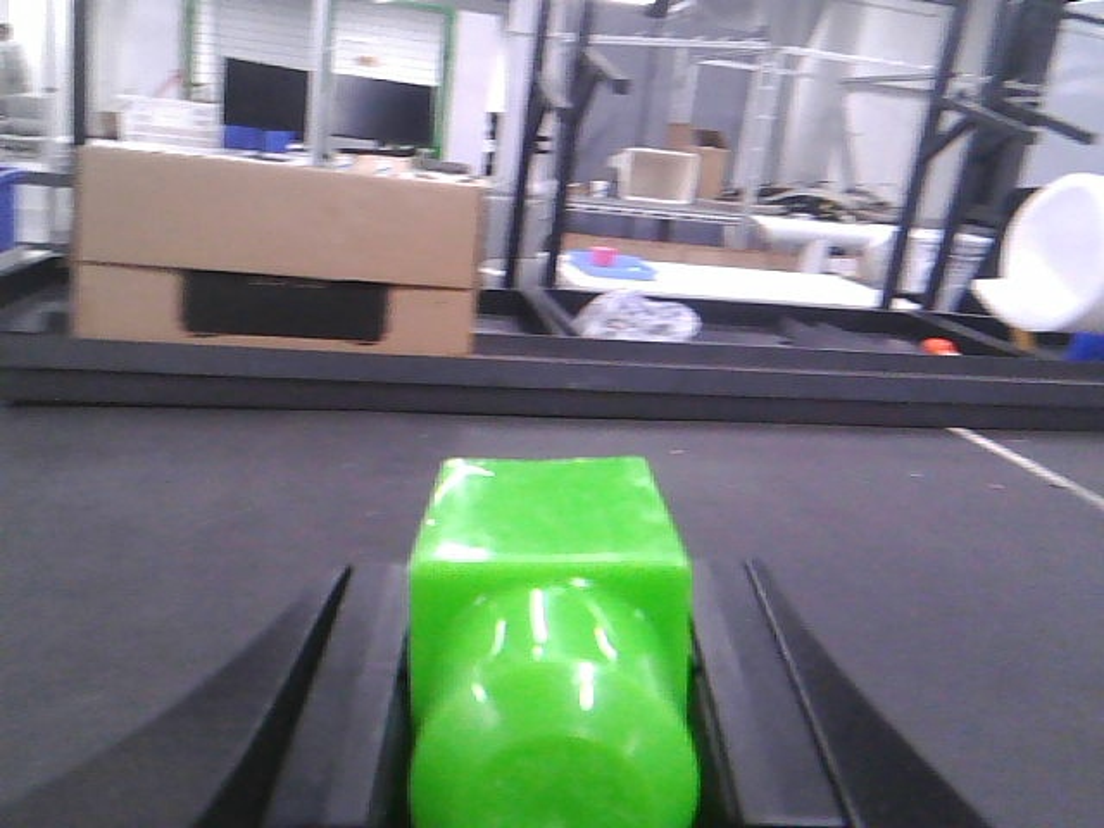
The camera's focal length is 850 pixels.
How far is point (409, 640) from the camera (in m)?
0.097
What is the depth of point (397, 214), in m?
0.961
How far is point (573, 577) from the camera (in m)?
0.096
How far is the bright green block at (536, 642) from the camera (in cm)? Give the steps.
Real span ≈ 3.1 cm
Edges: (411, 642), (689, 642)
Apparent span = 689 - 411 = 278 px
Depth = focal length * real span / apparent span = 850 * 3.1 / 278 = 9.5 cm
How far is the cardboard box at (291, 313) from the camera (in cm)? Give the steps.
Real span ≈ 42.7 cm
Edges: (74, 300), (471, 325)
Apparent span = sqrt((471 - 74)^2 + (325 - 300)^2) = 398 px
Depth = focal length * real span / apparent span = 850 * 42.7 / 398 = 91.2 cm
